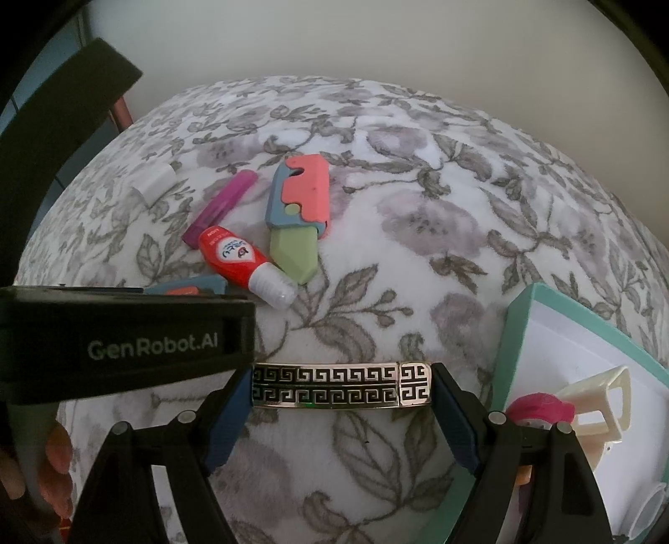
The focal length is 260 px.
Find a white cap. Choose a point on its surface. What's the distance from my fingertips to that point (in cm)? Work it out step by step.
Where the fingertips would meet: at (341, 365), depth ≈ 12.9 cm
White cap: at (268, 282), depth ≈ 13.1 cm
Ahead = object depth − fingertip depth = 13.1 − 12.9 = 0.2 cm
Right of the fingertips ≈ -3.8 cm
Down from the fingertips ≈ -4.3 cm
Distance = √(ahead² + right² + down²) = √(0.2² + (-3.8)² + (-4.3)²) = 5.7 cm
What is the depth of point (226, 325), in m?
0.07
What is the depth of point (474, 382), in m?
0.12
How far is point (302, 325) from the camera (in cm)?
13.5
